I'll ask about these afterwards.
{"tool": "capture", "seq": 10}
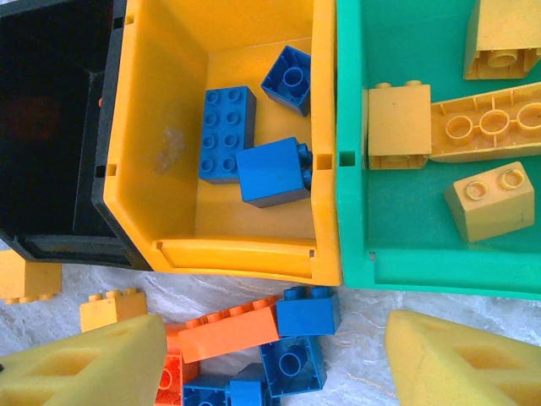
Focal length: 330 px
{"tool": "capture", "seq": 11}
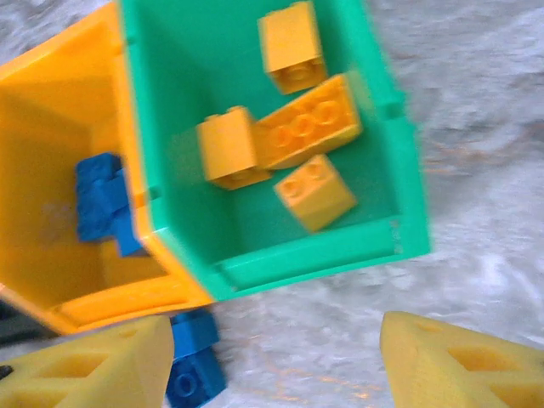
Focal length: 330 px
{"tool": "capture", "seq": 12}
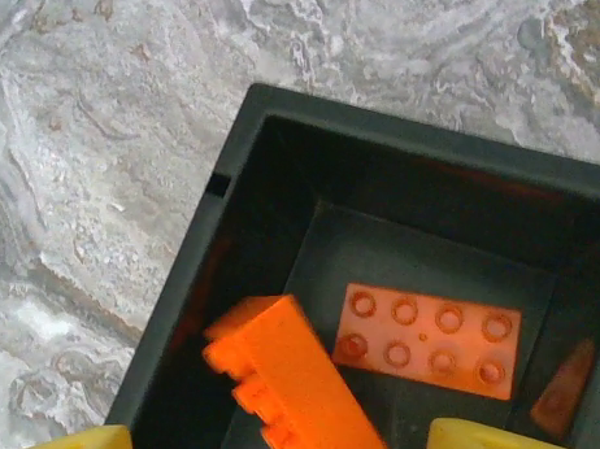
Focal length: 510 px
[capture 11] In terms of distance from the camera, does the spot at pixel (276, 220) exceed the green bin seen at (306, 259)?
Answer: Yes.
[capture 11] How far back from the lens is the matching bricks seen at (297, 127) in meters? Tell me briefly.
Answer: Depth: 0.198 meters.
